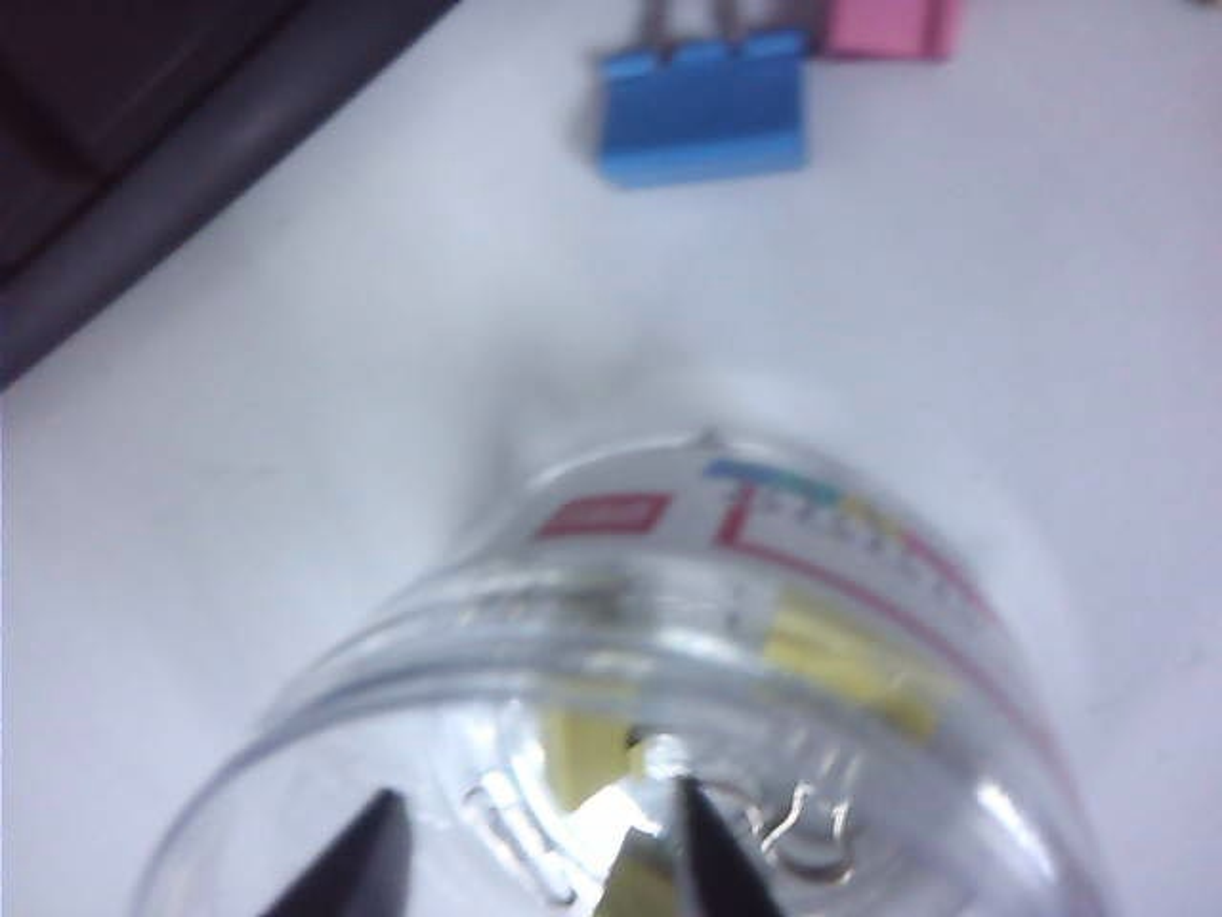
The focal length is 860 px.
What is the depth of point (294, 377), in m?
0.14
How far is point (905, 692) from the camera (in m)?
0.13
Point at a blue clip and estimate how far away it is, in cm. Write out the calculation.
Pixel: (703, 109)
Opposite edges: (598, 121), (805, 99)
Size in pixels = sqrt((805 - 598)**2 + (121 - 99)**2) = 208 px
Real size ~ 2.5 cm
Depth = focal length * real size / size in pixels = 860 * 2.5 / 208 = 10.3 cm
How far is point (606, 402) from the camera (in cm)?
12.6
